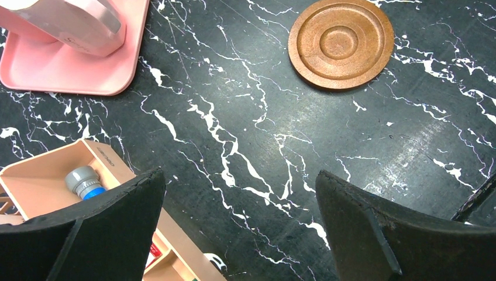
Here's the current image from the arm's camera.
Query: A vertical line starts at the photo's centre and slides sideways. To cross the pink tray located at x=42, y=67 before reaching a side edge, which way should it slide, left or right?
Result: Left.
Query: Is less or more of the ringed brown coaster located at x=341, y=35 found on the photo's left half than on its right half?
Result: Less.
